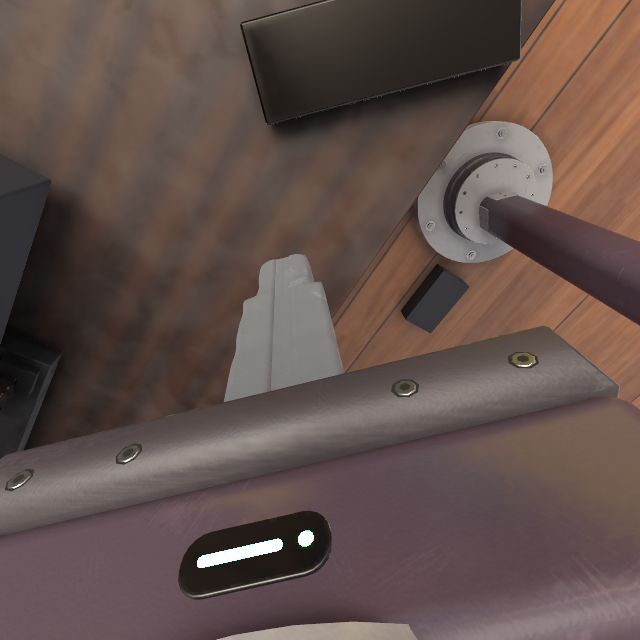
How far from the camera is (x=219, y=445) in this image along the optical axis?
68 millimetres

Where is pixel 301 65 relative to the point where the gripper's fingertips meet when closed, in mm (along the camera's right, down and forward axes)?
(2, -150, 78)

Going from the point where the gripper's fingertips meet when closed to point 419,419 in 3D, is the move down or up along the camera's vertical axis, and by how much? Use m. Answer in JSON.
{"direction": "down", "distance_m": 0.034}

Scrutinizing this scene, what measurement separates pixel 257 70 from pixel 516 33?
6.83 inches

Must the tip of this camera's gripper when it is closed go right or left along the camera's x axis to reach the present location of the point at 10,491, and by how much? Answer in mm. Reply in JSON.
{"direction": "left", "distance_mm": 40}

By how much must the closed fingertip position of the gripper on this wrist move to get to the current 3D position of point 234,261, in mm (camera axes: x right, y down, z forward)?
(-61, -33, 163)

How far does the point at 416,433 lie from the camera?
6.0cm

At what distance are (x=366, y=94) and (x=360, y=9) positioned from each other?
0.154 ft

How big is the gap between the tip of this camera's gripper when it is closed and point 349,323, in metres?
1.063

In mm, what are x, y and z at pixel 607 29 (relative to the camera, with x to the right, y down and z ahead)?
(669, -676, 926)

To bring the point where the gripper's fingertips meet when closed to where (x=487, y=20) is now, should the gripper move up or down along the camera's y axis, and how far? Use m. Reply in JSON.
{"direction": "up", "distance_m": 0.177}

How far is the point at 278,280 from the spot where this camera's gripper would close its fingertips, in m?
0.029

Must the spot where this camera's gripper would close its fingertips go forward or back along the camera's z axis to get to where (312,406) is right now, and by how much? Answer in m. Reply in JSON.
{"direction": "back", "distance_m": 0.114}

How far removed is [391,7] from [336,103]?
0.063 meters

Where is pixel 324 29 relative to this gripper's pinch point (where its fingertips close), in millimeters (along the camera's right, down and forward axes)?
(17, -168, 70)

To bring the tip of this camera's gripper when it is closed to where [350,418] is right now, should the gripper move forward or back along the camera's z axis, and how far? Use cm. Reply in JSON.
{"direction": "back", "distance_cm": 11.8}

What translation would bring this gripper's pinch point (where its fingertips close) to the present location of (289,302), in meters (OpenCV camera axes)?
(0.004, 0.012, -0.048)

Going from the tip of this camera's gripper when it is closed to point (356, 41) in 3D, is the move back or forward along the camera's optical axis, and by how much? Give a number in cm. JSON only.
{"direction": "forward", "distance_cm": 7.4}

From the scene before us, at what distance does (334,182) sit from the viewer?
32.3 centimetres

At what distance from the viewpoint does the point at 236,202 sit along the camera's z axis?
324mm
